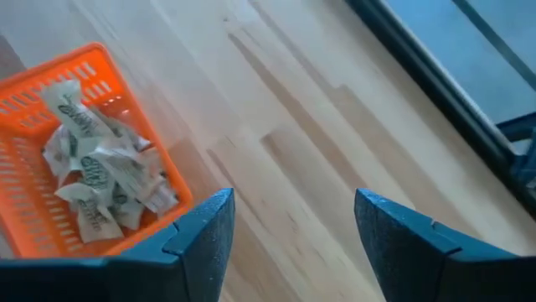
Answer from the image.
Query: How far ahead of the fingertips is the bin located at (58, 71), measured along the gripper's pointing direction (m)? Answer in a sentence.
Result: The remaining forward travel before the fingers are even with the bin located at (58, 71) is 0.124 m.
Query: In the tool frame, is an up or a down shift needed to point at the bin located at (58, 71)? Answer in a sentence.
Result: For pointing at the bin located at (58, 71), the required vertical shift in the end effector's frame is up.
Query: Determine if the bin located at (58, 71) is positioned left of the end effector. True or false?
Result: True
